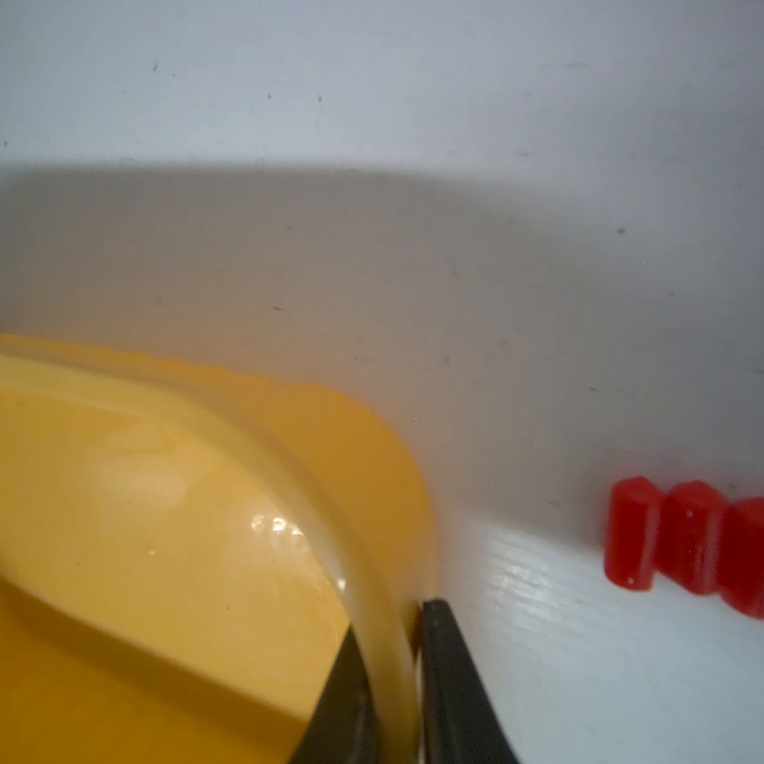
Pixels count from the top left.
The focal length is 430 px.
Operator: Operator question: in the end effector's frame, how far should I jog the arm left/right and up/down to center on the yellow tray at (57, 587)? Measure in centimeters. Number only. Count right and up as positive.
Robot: (-15.1, -7.5)
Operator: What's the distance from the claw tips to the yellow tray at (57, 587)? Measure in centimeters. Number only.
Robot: 18.2
